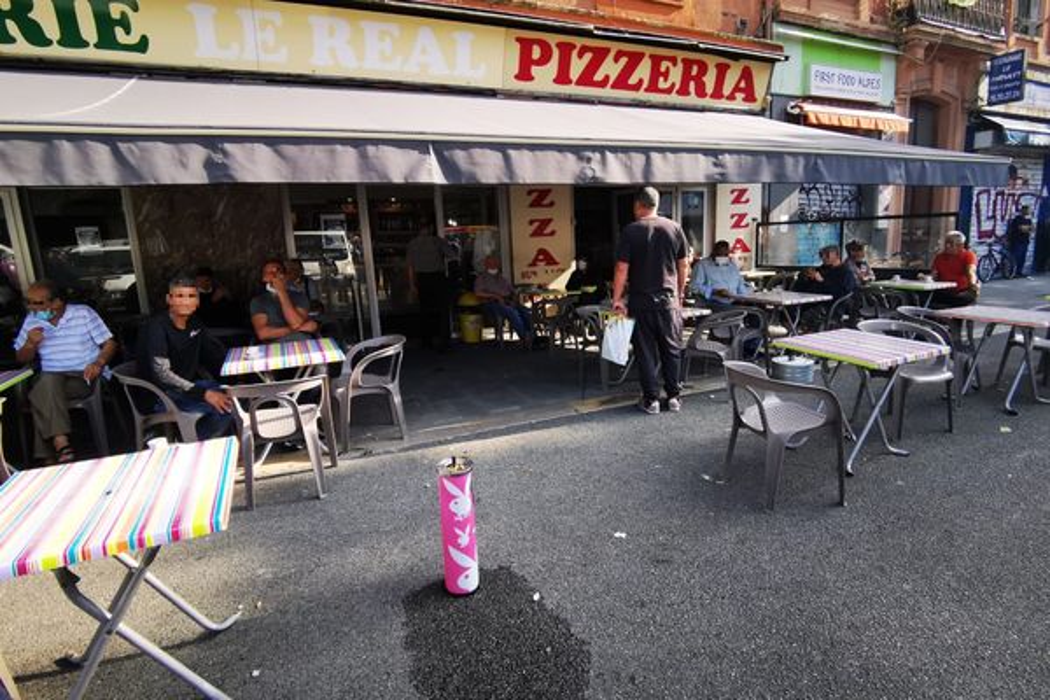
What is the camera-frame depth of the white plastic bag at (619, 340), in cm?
484.0
